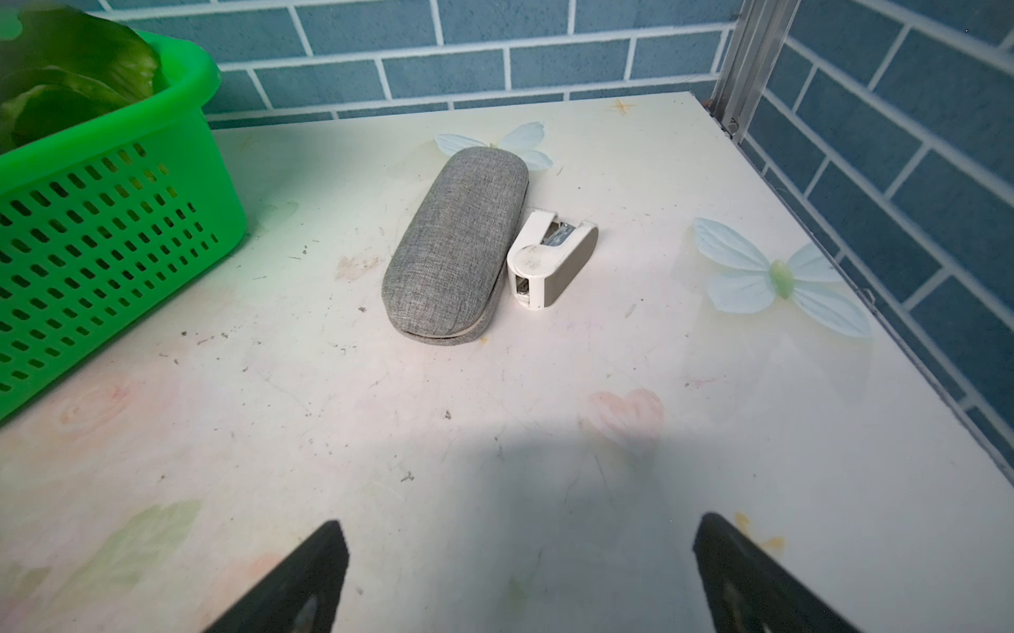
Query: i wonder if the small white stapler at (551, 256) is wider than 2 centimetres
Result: Yes
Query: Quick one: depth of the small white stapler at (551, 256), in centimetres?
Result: About 20.2 centimetres
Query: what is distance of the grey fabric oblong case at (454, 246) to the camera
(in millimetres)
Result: About 199 millimetres
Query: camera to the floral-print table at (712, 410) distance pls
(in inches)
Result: About 6.9 inches
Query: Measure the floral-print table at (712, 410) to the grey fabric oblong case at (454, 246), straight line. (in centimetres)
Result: About 15.5 centimetres
